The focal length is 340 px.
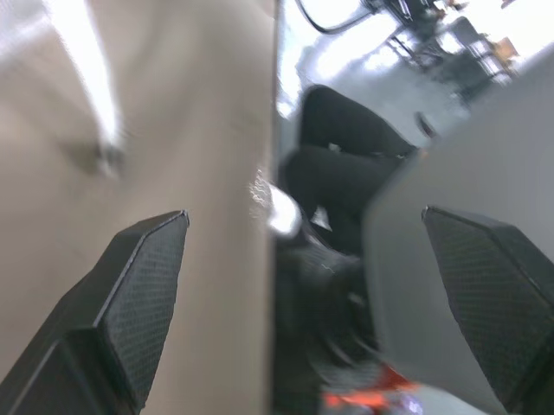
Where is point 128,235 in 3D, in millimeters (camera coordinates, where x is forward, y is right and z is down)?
(74, -33, 6)

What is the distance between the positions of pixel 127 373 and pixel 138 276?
1.8cm

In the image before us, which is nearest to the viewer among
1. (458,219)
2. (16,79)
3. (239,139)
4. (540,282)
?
(540,282)

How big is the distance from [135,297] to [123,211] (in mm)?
77

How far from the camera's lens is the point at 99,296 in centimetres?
6.1

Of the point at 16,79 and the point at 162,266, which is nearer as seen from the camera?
the point at 162,266

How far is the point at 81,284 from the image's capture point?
0.06 metres

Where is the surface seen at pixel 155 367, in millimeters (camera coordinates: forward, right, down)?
(75, -27, 35)

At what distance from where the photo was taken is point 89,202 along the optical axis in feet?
0.42

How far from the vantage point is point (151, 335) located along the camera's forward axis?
7.4cm

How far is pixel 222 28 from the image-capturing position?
241 millimetres

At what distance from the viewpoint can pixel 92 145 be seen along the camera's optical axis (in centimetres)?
13.8

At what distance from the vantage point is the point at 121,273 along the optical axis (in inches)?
2.55

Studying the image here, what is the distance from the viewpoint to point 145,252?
2.87 inches

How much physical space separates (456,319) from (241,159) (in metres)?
0.14

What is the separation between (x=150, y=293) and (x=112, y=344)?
16mm

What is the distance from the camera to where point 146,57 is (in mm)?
180

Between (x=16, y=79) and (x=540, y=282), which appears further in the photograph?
(x=16, y=79)

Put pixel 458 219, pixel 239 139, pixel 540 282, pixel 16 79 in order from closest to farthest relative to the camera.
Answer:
pixel 540 282 → pixel 458 219 → pixel 16 79 → pixel 239 139

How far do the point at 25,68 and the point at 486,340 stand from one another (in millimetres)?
177

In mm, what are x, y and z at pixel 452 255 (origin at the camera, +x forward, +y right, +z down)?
(90, 45, 12)

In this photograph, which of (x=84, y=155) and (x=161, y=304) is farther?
(x=84, y=155)

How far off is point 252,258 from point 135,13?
0.15 meters
